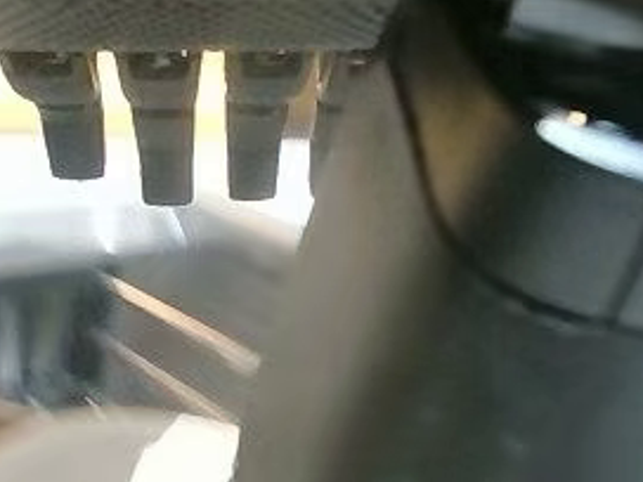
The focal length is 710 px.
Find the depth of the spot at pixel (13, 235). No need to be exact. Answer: approximately 33 cm
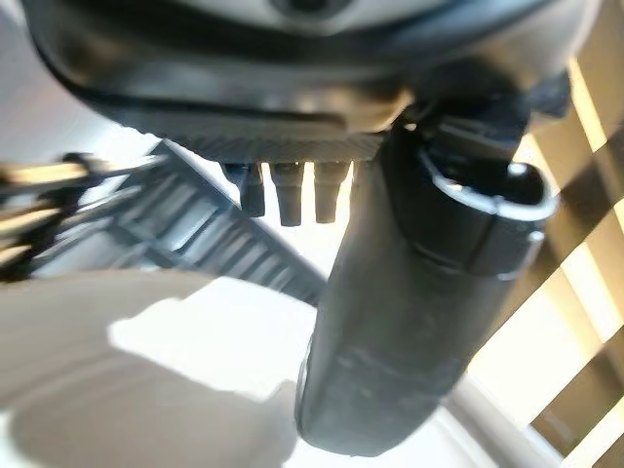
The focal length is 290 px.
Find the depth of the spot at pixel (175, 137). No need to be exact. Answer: approximately 7 cm
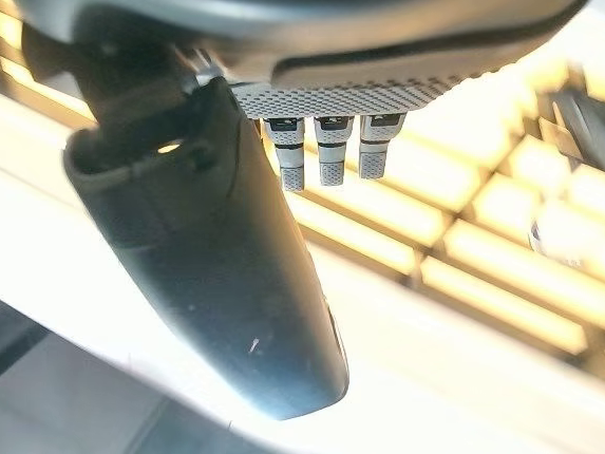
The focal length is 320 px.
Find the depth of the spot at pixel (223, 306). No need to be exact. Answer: approximately 6 cm
